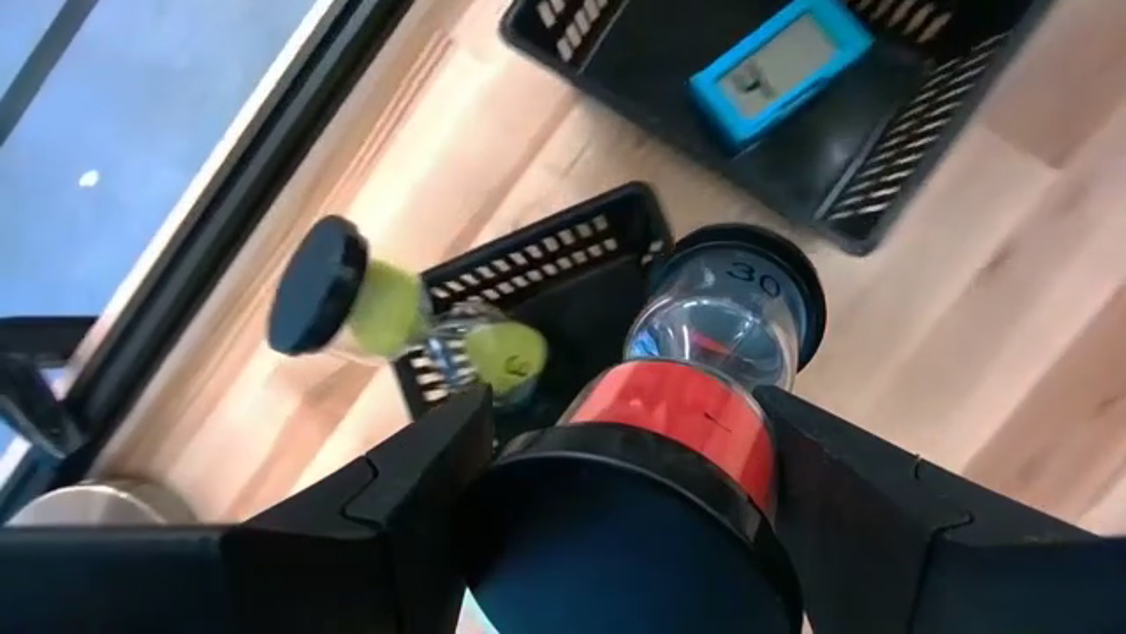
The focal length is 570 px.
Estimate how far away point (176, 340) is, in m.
0.282
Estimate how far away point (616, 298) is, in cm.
24.6
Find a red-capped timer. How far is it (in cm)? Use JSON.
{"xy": [683, 416], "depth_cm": 8.3}
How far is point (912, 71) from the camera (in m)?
0.228
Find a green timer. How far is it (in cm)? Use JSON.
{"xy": [380, 316], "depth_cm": 18.5}
